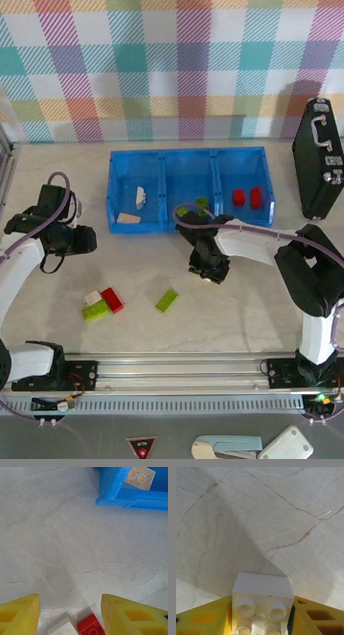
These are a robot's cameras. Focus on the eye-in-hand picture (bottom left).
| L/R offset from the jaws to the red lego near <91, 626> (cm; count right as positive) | +3.1 |
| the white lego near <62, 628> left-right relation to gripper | left |
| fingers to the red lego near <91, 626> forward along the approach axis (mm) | 70 |
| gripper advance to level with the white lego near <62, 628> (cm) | 6.6 |
